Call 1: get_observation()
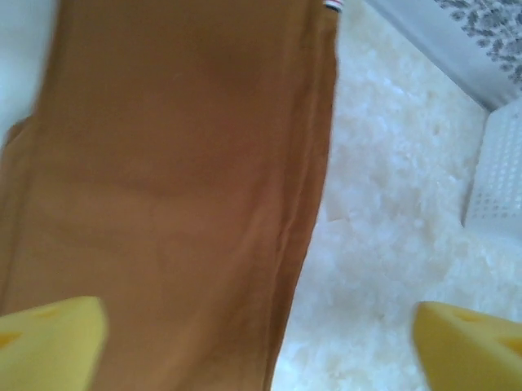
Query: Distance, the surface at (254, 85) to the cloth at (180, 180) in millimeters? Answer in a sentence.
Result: The actual distance between the surface at (254, 85) and the cloth at (180, 180) is close to 109 mm.
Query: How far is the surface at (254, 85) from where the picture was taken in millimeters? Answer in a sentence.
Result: The surface at (254, 85) sits 291 mm from the camera.
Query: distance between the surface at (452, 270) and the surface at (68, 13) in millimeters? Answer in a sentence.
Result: The 3D distance between the surface at (452, 270) and the surface at (68, 13) comes to 522 mm.
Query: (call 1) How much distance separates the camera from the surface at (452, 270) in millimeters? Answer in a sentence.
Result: The surface at (452, 270) lies at roughly 446 mm from the camera.
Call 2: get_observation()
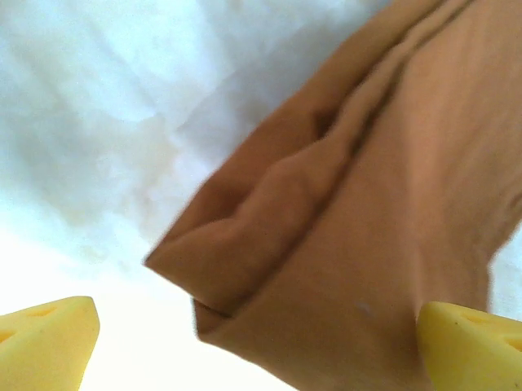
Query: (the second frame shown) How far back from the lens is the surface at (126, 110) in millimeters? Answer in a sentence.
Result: The surface at (126, 110) appears at a camera distance of 137 mm.
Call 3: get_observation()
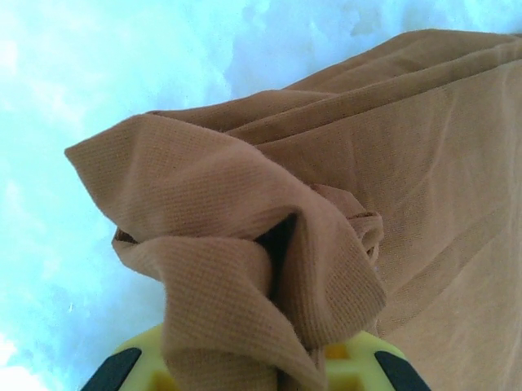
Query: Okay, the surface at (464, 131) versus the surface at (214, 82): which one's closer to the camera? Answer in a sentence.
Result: Comparing the surface at (464, 131) with the surface at (214, 82), the nearer to the camera is the surface at (214, 82).
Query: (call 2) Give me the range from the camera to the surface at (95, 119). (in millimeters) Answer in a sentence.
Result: By my estimate, the surface at (95, 119) is 132 mm from the camera.
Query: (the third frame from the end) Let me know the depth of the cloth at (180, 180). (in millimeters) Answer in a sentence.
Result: Relative to the camera, the cloth at (180, 180) sits at a depth of 265 mm.
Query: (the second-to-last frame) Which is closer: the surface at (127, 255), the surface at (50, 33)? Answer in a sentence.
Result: Between the surface at (127, 255) and the surface at (50, 33), the one that comes first in depth is the surface at (50, 33).
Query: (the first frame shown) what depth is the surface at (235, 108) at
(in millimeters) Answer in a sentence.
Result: Seen from the camera, the surface at (235, 108) lies at a depth of 284 mm.
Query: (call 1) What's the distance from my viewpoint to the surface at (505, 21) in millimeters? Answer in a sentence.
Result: The depth at the surface at (505, 21) is 378 mm.
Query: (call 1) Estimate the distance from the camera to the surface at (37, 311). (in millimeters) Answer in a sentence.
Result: Along the camera's viewing axis, the surface at (37, 311) is 82 mm out.
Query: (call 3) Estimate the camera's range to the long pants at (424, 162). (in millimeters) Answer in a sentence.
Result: Along the camera's viewing axis, the long pants at (424, 162) are 158 mm out.
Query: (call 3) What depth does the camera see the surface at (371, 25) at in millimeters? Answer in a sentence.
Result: Along the camera's viewing axis, the surface at (371, 25) is 160 mm out.
